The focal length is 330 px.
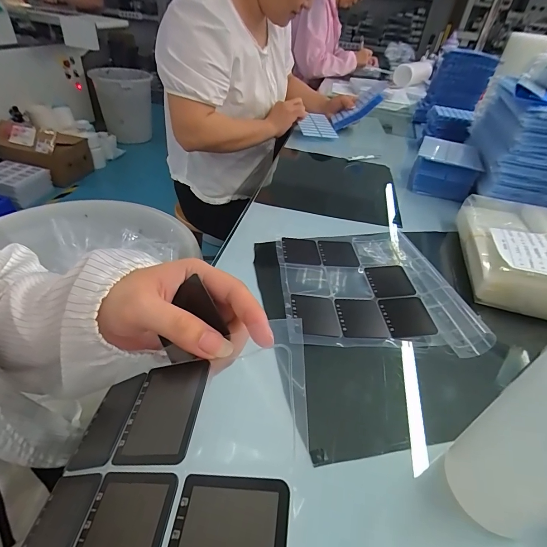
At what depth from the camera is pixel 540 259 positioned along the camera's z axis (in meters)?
0.39

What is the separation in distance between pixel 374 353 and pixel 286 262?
0.511ft

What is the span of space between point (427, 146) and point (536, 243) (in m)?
0.35

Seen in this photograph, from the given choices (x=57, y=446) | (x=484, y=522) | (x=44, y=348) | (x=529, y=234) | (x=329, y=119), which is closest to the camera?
(x=484, y=522)

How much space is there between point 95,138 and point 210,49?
184.5cm

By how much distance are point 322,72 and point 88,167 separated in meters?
1.47

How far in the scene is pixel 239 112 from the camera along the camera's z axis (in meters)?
0.78

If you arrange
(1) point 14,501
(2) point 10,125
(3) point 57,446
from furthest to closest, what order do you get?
(2) point 10,125 → (3) point 57,446 → (1) point 14,501

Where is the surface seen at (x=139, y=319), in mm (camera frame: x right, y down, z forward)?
(-79, 27, 194)

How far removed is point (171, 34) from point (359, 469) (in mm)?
790

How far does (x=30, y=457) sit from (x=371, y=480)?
0.33 meters

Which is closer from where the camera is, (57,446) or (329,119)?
(57,446)

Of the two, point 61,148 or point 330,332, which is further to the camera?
point 61,148

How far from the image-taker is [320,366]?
31.1 centimetres

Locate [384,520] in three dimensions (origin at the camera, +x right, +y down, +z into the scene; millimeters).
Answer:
(114, 253, 335)

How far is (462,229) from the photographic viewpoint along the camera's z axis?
0.49 meters

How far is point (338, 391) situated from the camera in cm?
29.6

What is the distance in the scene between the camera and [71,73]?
215.7 cm

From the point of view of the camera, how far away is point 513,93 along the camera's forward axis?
0.49 m

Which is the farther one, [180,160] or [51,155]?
[51,155]

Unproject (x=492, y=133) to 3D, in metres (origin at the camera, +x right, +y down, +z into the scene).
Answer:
(0.465, -0.296, 0.696)

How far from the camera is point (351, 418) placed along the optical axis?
279 mm

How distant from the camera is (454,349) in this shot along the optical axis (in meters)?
0.34
